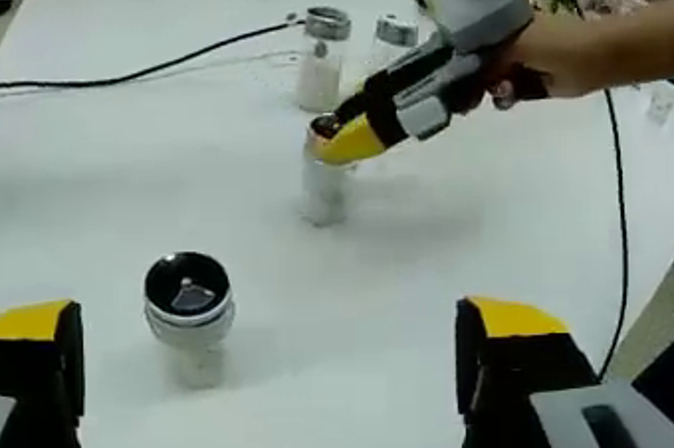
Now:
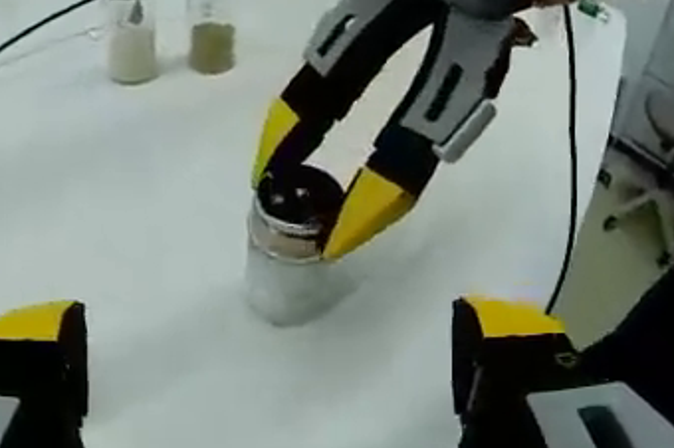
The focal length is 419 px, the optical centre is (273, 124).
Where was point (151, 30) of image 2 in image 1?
[338, 69]
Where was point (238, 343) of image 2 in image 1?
[408, 336]
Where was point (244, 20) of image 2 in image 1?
hidden
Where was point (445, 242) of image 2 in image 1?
[559, 287]
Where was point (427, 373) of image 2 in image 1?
hidden
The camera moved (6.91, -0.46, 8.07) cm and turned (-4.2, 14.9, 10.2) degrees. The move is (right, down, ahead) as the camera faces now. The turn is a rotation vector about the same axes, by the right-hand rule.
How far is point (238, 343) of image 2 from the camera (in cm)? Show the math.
In image 1: (408, 336)
Lens distortion: too large to triangulate
Depth by eye ≈ 21.4 cm
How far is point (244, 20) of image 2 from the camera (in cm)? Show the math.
In image 1: hidden, so can't triangulate
Depth by eye ≈ 61.7 cm
